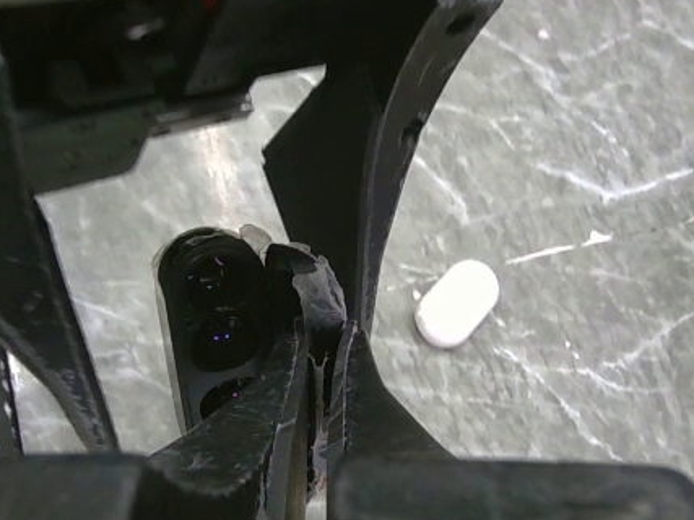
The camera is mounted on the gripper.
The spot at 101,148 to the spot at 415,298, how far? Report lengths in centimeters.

30.4 cm

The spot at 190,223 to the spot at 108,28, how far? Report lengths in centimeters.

28.1 cm

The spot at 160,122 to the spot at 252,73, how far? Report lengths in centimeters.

3.0 cm

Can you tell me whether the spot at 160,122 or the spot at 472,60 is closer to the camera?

the spot at 160,122

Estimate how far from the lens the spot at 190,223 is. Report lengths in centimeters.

40.8 cm

